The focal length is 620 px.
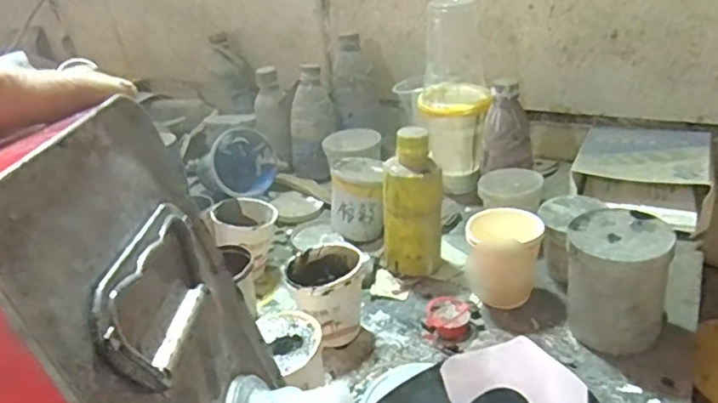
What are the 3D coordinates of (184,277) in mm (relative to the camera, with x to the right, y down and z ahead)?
(-60, 26, 211)

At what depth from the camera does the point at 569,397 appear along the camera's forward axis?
0.797ft

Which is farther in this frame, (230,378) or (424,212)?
(424,212)

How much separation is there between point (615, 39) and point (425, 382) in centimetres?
63.6

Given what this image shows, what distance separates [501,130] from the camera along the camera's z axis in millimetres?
717

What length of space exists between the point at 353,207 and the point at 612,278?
0.305 meters

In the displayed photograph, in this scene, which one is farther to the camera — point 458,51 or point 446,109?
point 458,51

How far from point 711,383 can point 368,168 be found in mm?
451

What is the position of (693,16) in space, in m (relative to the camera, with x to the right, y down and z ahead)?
(0.389, -0.215, 0.718)

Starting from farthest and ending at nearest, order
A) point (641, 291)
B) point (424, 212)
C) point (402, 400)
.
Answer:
point (424, 212) > point (641, 291) > point (402, 400)

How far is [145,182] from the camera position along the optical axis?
0.674 feet

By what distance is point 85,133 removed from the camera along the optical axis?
18.0cm

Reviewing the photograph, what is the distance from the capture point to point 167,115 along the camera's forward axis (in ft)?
3.439

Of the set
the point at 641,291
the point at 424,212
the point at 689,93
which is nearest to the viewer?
the point at 641,291

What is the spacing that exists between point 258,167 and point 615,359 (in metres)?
0.503

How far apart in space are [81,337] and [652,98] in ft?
2.587

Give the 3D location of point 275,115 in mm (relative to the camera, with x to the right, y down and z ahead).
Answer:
(-122, -126, 900)

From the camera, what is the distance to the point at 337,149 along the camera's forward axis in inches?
31.35

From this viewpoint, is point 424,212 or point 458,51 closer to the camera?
point 424,212

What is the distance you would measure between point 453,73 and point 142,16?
1.923ft

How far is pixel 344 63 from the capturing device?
0.868m

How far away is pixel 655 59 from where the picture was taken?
29.93 inches

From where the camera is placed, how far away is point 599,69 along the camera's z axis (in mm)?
795
